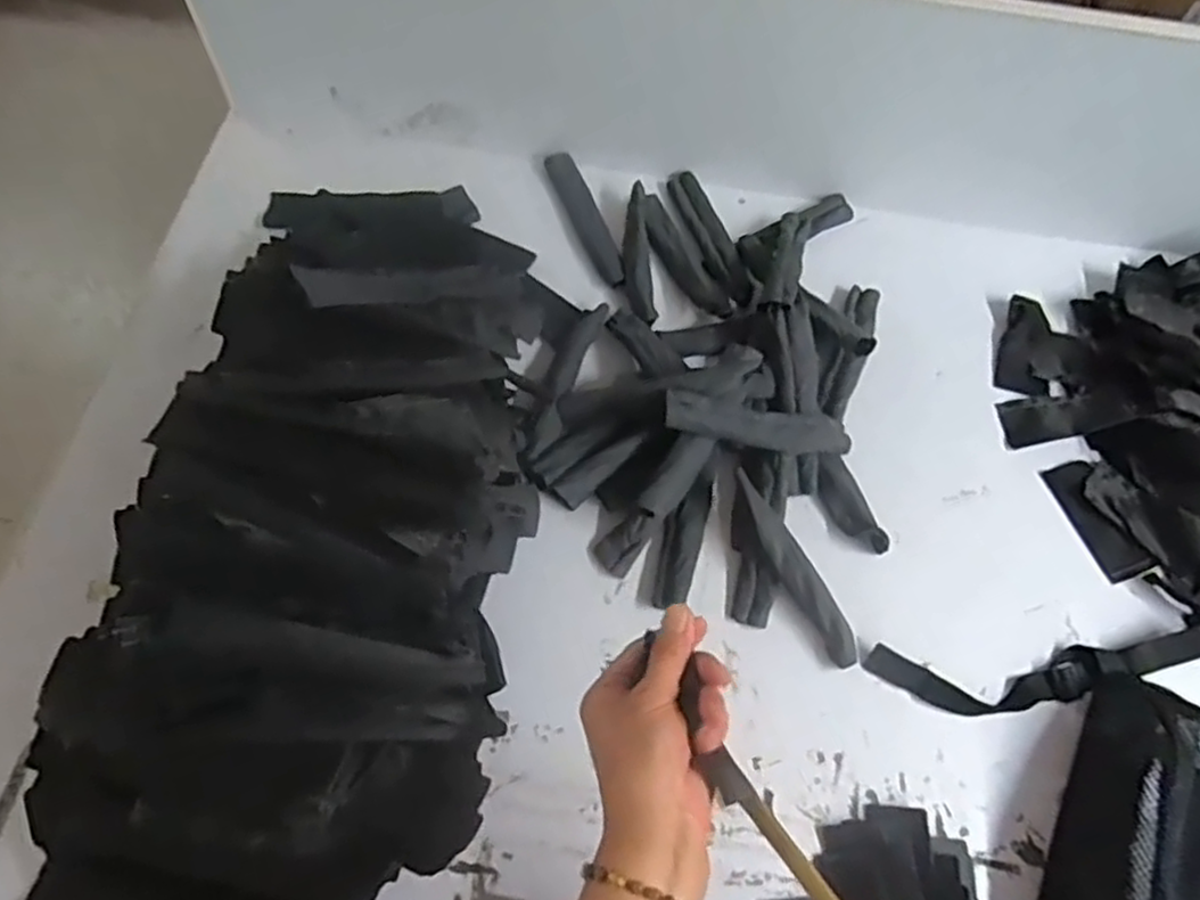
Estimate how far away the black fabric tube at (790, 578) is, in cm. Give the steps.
Opposite edges: (736, 479), (856, 661)
Actual size ≈ 18.9 cm
Size in the image = √((856 − 736)² + (661 − 479)²) = 218 px
Focal length ≈ 800 px
Depth = focal length × actual size ÷ size in the image = 800 × 18.9 ÷ 218 = 69.4 cm
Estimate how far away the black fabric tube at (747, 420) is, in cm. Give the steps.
Opposite edges: (665, 411), (850, 442)
Actual size ≈ 16.8 cm
Size in the image = √((850 − 665)² + (442 − 411)²) = 188 px
Depth = focal length × actual size ÷ size in the image = 800 × 16.8 ÷ 188 = 71.5 cm
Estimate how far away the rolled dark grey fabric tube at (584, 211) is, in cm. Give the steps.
Opposite edges: (552, 154), (620, 287)
Actual size ≈ 16.4 cm
Size in the image = √((620 − 552)² + (287 − 154)²) = 149 px
Depth = focal length × actual size ÷ size in the image = 800 × 16.4 ÷ 149 = 88.1 cm
